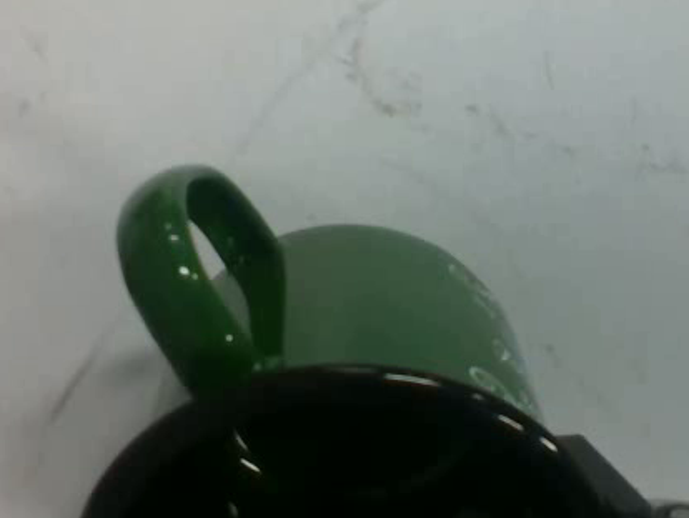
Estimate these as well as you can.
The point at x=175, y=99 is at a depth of 25.8 centimetres.
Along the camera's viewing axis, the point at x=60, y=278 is 25.1 centimetres out.
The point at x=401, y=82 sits 26.7 centimetres from the camera.
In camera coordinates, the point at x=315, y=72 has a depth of 26.3 centimetres.
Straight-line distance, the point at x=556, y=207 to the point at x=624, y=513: 14.2 centimetres.
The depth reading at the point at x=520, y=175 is 27.0 centimetres.
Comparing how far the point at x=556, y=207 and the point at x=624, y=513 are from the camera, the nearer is the point at x=624, y=513.
